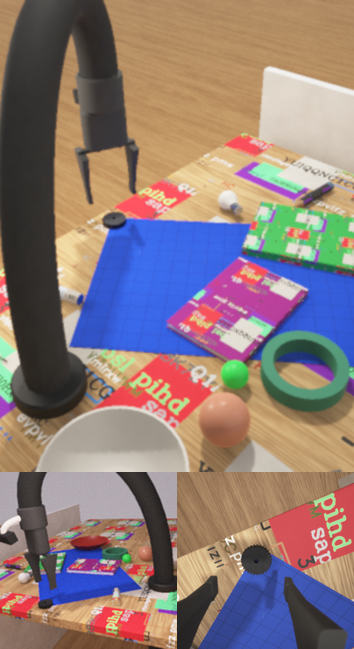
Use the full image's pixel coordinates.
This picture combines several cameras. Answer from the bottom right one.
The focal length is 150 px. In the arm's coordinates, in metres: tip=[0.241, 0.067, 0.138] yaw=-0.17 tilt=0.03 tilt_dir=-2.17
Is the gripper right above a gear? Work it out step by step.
Gear: pixel (256, 565)
Spot straight below the gripper: (254, 567)
Offset right in the image ≈ 0.002 m
Offset up in the image ≈ 0.003 m
Image right, in the arm's axes = (cos(yaw), sin(yaw)) = (cos(-0.17), sin(-0.17)) = (0.986, -0.169)
Image up, in the arm's axes = (-sin(yaw), cos(yaw)) = (0.169, 0.986)
Move = offset right · image right + offset up · image up = 0.002 · (0.986, -0.169) + 0.003 · (0.169, 0.986) = (0.002, 0.003) m
Target = tip + move = (0.241, 0.067) + (0.002, 0.003) = (0.243, 0.070) m
Length of the move = √(0.002² + 0.003²) = 0.004 m
Lined up (within 0.02 m)? 0.004 < 0.02, so yes
